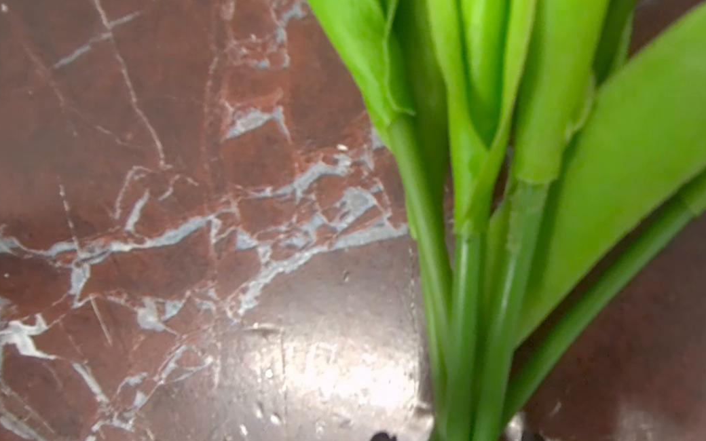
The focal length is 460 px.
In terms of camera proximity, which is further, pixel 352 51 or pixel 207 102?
pixel 207 102

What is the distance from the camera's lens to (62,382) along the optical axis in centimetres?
15.7

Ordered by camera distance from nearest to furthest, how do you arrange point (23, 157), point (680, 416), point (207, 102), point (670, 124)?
point (670, 124)
point (680, 416)
point (207, 102)
point (23, 157)

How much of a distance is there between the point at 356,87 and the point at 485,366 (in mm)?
60

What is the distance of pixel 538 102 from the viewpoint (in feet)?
0.218

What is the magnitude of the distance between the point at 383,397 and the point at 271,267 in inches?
1.57

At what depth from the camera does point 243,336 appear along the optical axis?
0.127m

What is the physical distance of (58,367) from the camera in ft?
0.513

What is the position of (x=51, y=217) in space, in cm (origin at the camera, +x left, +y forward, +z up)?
(7.8, 14.4, 0.2)

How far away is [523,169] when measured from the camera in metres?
0.070

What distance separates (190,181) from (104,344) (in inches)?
2.17

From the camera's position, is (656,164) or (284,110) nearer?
(656,164)

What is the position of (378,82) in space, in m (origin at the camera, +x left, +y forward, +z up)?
(-0.005, 0.077, 0.022)

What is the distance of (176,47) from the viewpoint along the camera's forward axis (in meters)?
0.116

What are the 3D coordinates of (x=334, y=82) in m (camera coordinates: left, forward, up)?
(0.003, 0.101, 0.028)

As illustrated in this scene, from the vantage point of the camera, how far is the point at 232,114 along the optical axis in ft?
0.373

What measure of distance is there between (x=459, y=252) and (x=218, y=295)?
2.83 inches

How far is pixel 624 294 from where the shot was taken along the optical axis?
3.36 inches

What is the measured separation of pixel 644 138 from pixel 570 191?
0.046 feet

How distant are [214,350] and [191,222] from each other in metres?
0.032

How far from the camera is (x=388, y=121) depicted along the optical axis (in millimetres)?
79

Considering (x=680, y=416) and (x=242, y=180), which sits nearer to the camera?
(x=680, y=416)

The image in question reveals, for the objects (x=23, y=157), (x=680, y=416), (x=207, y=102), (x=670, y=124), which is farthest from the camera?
(x=23, y=157)
